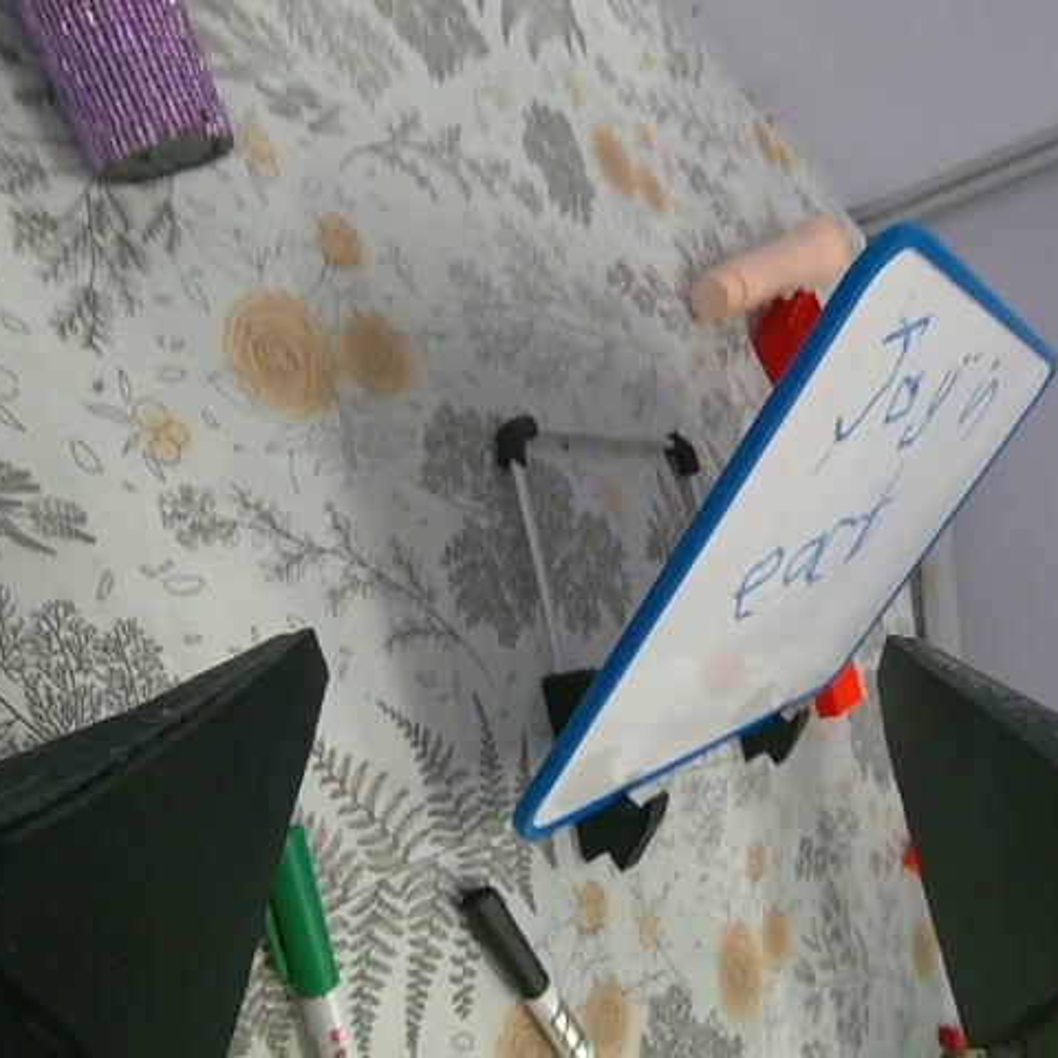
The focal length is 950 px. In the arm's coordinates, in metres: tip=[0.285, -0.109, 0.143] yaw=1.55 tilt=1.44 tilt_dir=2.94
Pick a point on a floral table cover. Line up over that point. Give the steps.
Floral table cover: pixel (80, 435)
Spot straight below the gripper: (129, 770)
Offset right in the image ≈ -0.033 m
Offset up in the image ≈ 0.074 m
Image right, in the arm's axes = (cos(yaw), sin(yaw)) = (cos(1.55), sin(1.55)) = (0.021, 1.000)
Image up, in the arm's axes = (-sin(yaw), cos(yaw)) = (-1.000, 0.021)
Move = offset right × image right + offset up × image up = -0.033 × (0.021, 1.000) + 0.074 × (-1.000, 0.021) = (-0.075, -0.031) m
Goal = tip + move = (0.285, -0.109) + (-0.075, -0.031) = (0.210, -0.140) m
Length of the move = √((-0.075)² + (-0.031)²) = 0.081 m
Lined up already (within 0.02 m)? 0.081 ≥ 0.02, so no
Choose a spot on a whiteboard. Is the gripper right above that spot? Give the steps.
Whiteboard: pixel (918, 375)
Spot straight below the gripper: (129, 770)
Offset right in the image ≈ 0.141 m
Offset up in the image ≈ 0.133 m
Image right, in the arm's axes = (cos(yaw), sin(yaw)) = (cos(1.55), sin(1.55)) = (0.021, 1.000)
Image up, in the arm's axes = (-sin(yaw), cos(yaw)) = (-1.000, 0.021)
Move = offset right × image right + offset up × image up = 0.141 × (0.021, 1.000) + 0.133 × (-1.000, 0.021) = (-0.130, 0.144) m
Goal = tip + move = (0.285, -0.109) + (-0.130, 0.144) = (0.155, 0.035) m
Length of the move = √((-0.130)² + 0.144²) = 0.194 m
Lined up (within 0.02 m)? 0.194 ≥ 0.02, so no
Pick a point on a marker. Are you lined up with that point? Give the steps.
Marker: pixel (490, 920)
Spot straight below the gripper: (129, 770)
Offset right in the image ≈ 0.119 m
Offset up in the image ≈ -0.023 m
Image right, in the arm's axes = (cos(yaw), sin(yaw)) = (cos(1.55), sin(1.55)) = (0.021, 1.000)
Image up, in the arm's axes = (-sin(yaw), cos(yaw)) = (-1.000, 0.021)
Move = offset right × image right + offset up × image up = 0.119 × (0.021, 1.000) + (-0.023) × (-1.000, 0.021) = (0.025, 0.119) m
Goal = tip + move = (0.285, -0.109) + (0.025, 0.119) = (0.310, 0.010) m
Length of the move = √(0.025² + 0.119²) = 0.122 m
Lined up (within 0.02 m)? 0.122 ≥ 0.02, so no
